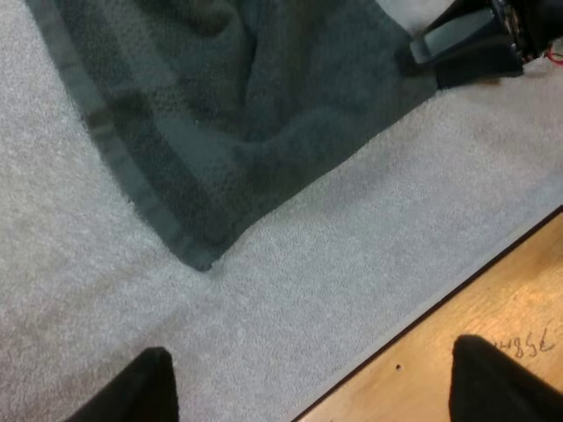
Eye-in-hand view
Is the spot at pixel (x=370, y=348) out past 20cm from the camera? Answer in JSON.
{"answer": true}

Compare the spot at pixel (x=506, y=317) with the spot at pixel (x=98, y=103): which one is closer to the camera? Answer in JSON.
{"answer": "spot at pixel (x=98, y=103)"}

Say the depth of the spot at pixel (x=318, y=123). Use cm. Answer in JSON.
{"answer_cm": 42.7}

